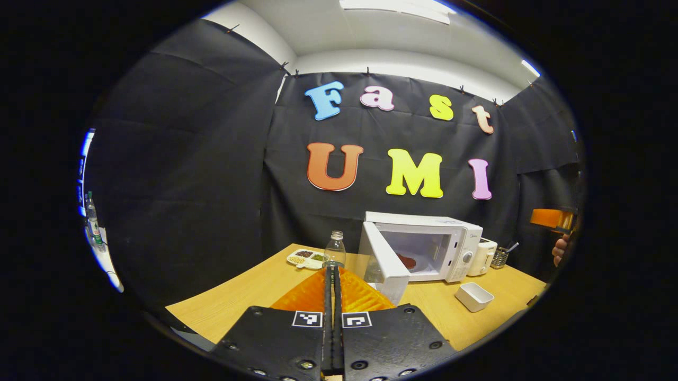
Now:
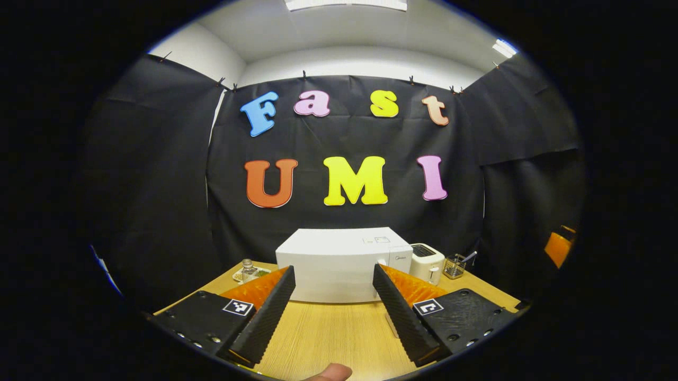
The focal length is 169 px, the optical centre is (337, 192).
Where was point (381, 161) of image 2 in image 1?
[439, 158]
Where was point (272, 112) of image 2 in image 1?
[338, 100]
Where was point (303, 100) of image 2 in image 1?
[368, 93]
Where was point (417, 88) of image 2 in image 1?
[467, 97]
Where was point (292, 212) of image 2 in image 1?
[351, 198]
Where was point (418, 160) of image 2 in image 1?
[469, 161]
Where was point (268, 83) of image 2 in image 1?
[332, 73]
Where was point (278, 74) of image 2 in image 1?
[336, 68]
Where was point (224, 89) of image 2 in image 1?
[286, 73]
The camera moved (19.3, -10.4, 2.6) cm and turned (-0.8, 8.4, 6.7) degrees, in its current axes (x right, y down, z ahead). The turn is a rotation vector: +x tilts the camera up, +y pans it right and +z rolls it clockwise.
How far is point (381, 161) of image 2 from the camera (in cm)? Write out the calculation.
Same point in image 1: (439, 158)
Lens distortion: too large to triangulate
Estimated depth ≈ 88.2 cm
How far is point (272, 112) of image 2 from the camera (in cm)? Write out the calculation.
Same point in image 1: (338, 100)
Lens distortion: too large to triangulate
Estimated depth ≈ 88.3 cm
